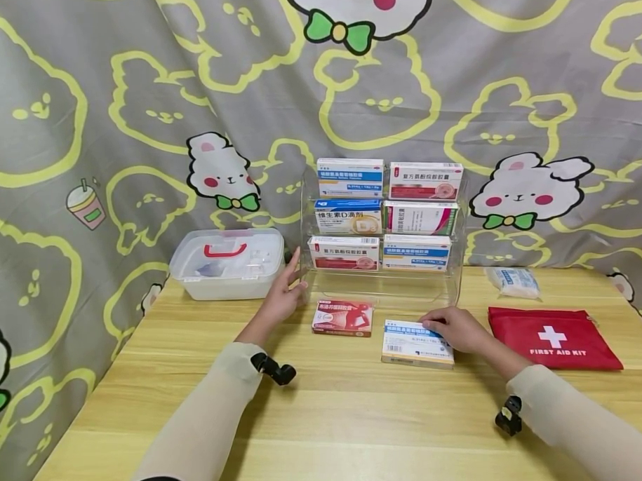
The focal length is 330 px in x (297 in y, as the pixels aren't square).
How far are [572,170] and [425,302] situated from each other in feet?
1.261

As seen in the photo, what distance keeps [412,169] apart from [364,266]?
22.7cm

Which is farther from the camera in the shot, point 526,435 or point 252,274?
point 252,274

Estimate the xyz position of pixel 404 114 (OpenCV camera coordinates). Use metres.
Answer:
(0.143, -0.239, 0.547)

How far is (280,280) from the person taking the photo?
0.615 metres

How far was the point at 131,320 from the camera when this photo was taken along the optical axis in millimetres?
675

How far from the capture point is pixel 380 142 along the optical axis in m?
0.591

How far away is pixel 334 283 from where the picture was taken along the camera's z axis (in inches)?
28.87

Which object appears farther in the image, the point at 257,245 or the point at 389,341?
the point at 257,245

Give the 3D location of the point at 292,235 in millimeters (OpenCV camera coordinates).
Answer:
(-64, -13, 747)

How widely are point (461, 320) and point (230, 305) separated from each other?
0.469m

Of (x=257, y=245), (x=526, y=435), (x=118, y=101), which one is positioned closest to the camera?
(x=526, y=435)

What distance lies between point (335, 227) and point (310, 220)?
2.50 inches

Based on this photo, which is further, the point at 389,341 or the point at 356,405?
the point at 389,341

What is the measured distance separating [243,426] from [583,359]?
574 mm

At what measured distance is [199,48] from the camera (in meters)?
0.480

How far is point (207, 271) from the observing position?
740mm

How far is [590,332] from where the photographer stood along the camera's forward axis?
21.44 inches

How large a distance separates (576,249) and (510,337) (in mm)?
287

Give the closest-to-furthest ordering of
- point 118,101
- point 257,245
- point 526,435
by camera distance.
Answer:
1. point 526,435
2. point 118,101
3. point 257,245

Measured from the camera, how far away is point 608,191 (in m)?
0.528

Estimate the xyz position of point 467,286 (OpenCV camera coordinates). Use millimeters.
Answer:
(323, 112, 693)

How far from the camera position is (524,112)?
508 mm
